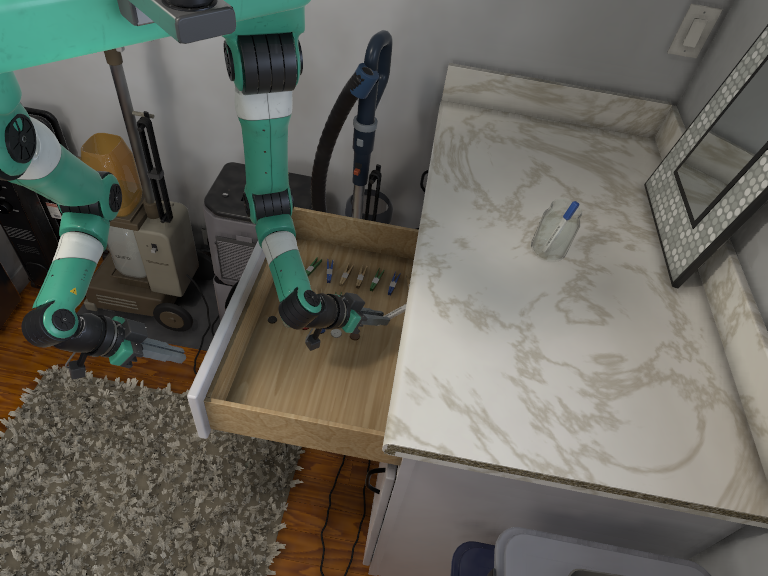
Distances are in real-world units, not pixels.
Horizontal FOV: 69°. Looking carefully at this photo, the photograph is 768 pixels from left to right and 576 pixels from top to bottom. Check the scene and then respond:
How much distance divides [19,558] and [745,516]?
1734 millimetres

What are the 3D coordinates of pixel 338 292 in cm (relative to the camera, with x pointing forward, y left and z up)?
(133.4, 10.9, -1.1)

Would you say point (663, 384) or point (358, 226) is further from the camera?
point (358, 226)

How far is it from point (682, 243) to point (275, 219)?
2.830ft

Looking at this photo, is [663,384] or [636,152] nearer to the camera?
[663,384]

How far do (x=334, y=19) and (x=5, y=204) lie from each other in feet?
3.870

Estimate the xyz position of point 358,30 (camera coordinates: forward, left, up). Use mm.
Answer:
(1530, 70, 709)

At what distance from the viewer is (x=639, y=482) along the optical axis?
88.5 cm

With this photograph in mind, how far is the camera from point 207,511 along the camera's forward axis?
5.442 ft

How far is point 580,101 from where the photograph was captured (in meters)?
1.561

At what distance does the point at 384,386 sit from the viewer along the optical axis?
1.172m

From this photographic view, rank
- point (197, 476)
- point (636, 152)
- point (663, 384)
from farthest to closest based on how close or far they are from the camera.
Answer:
1. point (197, 476)
2. point (636, 152)
3. point (663, 384)

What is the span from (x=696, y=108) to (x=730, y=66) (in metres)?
0.140

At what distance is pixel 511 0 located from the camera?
1416 millimetres

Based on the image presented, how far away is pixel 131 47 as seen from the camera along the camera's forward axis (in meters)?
1.670

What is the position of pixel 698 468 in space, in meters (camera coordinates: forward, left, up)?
(0.913, -0.516, -0.296)

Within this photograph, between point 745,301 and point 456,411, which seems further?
point 745,301

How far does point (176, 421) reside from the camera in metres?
1.830

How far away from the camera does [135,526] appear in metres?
1.609

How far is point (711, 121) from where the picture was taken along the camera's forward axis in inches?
48.14

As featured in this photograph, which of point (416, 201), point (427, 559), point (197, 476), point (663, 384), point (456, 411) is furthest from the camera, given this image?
point (416, 201)

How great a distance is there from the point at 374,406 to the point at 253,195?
483 millimetres

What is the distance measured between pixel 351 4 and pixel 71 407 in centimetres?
152.3
